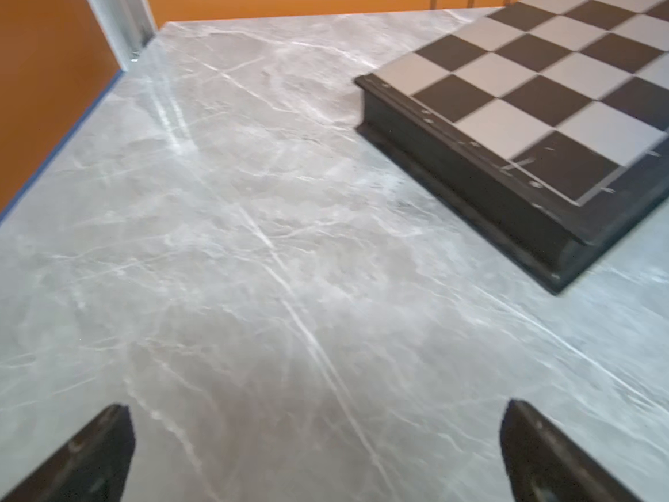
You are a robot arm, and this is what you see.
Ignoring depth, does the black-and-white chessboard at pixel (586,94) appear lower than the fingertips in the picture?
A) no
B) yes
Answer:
A
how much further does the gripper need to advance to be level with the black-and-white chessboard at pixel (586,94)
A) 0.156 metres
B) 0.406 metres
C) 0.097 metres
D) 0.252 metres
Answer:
A
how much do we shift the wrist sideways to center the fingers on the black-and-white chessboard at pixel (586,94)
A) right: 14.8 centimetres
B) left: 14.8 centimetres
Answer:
A
